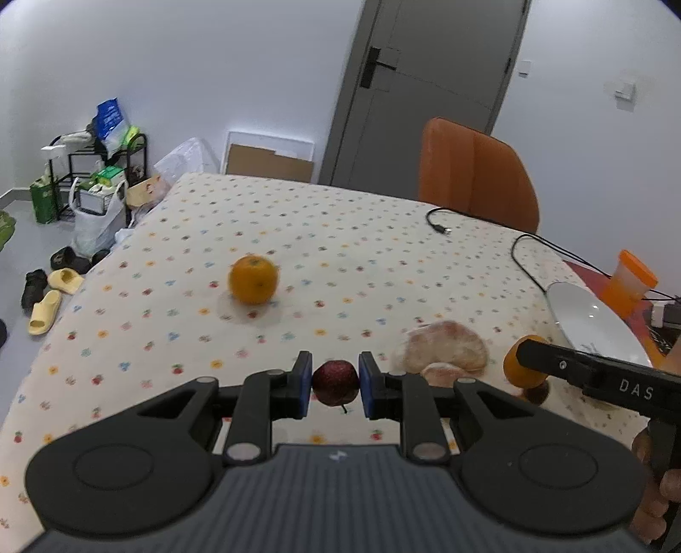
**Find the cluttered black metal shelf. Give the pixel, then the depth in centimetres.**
(x=102, y=166), 126.0 centimeters

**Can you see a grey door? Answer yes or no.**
yes

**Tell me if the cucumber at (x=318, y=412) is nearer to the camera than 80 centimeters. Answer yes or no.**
There isn't a cucumber in this view.

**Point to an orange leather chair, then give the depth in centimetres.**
(x=477, y=175), 69.8 centimeters

